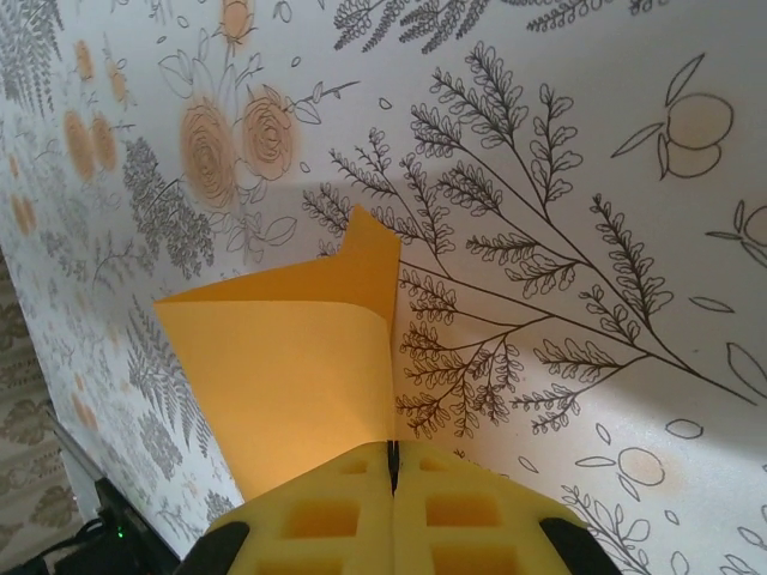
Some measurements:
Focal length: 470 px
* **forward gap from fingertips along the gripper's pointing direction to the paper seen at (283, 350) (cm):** 3
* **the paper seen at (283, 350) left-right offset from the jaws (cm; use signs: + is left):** 3
